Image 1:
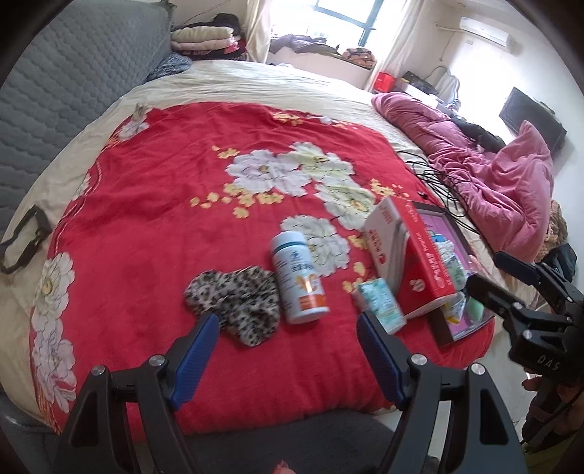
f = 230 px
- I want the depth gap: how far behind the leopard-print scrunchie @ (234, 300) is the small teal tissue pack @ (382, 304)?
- 0.041 meters
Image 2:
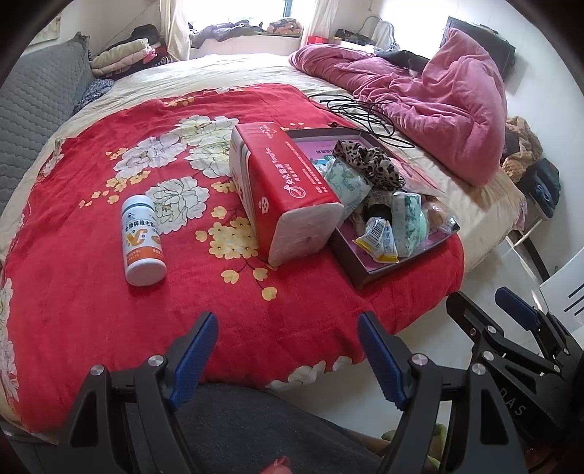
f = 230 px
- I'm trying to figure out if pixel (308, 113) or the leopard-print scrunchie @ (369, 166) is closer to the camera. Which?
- The leopard-print scrunchie @ (369, 166)
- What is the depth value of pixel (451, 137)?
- 0.408 meters
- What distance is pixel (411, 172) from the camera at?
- 0.309 meters
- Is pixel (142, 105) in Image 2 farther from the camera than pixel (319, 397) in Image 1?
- Yes
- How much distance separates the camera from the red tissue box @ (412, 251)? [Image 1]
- 0.272 meters
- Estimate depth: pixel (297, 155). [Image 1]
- 0.470 meters
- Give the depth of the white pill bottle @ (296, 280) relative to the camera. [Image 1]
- 0.251 meters
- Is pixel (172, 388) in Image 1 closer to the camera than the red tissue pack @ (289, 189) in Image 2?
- Yes
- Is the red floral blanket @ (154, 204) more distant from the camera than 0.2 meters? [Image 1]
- Yes
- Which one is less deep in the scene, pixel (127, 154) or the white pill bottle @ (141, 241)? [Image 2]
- The white pill bottle @ (141, 241)
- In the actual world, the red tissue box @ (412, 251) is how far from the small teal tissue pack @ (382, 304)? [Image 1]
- 0.084 meters
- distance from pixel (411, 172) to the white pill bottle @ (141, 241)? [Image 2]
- 0.393 meters
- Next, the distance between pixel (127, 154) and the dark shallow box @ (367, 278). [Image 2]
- 0.510 meters
